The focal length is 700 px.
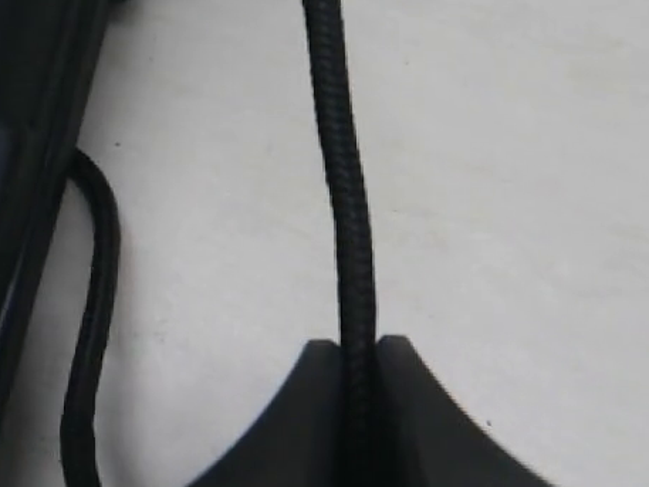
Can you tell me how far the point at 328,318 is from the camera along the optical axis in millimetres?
190

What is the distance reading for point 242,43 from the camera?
0.215 m

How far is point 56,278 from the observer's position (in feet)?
0.615

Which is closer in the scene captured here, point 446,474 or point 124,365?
point 446,474

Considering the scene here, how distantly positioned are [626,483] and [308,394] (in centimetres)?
12.5

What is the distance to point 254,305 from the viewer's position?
0.189m

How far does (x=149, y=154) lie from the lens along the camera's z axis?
20.1 cm

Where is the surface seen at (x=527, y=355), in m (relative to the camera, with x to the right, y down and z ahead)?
(0.055, 0.030, 0.191)

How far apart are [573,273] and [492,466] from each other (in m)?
0.135

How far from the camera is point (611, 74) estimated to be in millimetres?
222

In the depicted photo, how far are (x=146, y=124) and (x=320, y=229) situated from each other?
0.059 m

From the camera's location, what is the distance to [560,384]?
189 millimetres

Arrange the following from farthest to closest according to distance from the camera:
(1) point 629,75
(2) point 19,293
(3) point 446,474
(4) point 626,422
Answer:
1. (1) point 629,75
2. (4) point 626,422
3. (2) point 19,293
4. (3) point 446,474

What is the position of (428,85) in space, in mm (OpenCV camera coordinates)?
(32, -49, 216)

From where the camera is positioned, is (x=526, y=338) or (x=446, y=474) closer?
(x=446, y=474)

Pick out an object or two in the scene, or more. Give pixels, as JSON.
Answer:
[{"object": "cord", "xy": [347, 171]}]

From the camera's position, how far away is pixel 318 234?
19.7 cm

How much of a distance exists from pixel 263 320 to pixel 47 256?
60 mm
